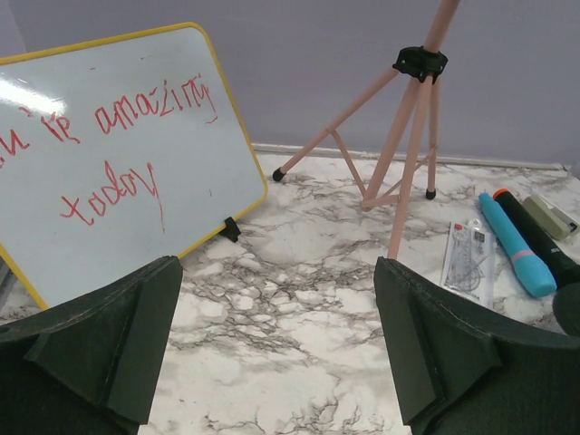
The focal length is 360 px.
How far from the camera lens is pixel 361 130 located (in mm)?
766

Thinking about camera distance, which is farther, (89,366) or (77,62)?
(77,62)

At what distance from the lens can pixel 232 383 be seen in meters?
0.404

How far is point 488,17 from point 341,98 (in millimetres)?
287

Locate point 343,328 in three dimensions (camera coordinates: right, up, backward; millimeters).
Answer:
(67, -143, -476)

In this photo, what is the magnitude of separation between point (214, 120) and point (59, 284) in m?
0.290

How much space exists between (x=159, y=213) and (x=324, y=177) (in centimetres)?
34.5

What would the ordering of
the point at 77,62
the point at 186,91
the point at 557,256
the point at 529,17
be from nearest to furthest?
the point at 77,62
the point at 186,91
the point at 557,256
the point at 529,17

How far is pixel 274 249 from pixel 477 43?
21.09 inches

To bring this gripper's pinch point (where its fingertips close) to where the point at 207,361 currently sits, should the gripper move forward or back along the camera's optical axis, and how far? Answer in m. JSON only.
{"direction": "forward", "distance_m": 0.268}

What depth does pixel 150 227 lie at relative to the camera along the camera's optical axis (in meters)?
0.456

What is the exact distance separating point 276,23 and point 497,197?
1.749ft

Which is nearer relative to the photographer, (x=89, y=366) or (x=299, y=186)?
(x=89, y=366)

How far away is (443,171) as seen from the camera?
78.2cm

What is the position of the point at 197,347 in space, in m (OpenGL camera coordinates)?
(-0.116, -0.151, -0.426)

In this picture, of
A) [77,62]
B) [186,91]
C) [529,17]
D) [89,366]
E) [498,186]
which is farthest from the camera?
[498,186]

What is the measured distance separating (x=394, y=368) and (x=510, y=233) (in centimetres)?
60.8

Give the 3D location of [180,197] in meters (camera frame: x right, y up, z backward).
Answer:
(-0.153, 0.034, -0.484)

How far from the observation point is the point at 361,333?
1.552 ft

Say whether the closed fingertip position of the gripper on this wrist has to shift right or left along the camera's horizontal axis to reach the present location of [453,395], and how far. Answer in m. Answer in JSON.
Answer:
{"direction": "right", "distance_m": 0.042}

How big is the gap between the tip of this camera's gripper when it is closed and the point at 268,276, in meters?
0.372

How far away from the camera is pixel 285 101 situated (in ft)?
2.296

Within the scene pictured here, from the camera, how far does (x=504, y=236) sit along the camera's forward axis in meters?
0.624

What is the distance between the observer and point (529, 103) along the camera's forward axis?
76.1cm

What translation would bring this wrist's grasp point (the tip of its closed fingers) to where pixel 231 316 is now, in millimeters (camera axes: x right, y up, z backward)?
(-73, -105, -313)

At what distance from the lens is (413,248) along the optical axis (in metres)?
0.600

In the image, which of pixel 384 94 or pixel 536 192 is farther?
pixel 536 192
